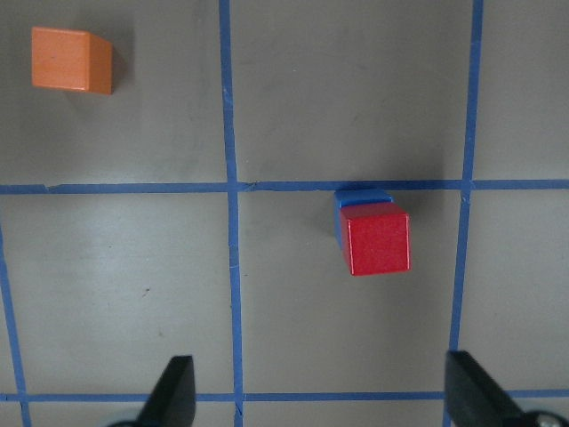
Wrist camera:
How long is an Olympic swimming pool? An Olympic swimming pool is 50 metres long.
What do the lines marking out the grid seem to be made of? They look like strips of tape.
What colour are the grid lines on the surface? The grid lines are blue.
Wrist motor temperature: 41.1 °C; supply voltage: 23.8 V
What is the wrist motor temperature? 41.1 °C
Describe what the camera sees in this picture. The camera looks down on a grey surface divided into a grid by blue lines. An orange block sits in the upper left, and a red block rests on or against a blue one right of centre. Dark gripper parts show along the bottom edge.
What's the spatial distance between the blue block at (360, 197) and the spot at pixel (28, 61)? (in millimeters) Approximately 342 millimeters
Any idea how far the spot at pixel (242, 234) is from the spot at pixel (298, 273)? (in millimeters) Approximately 72 millimeters
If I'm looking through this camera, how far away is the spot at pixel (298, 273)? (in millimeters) Approximately 433 millimeters
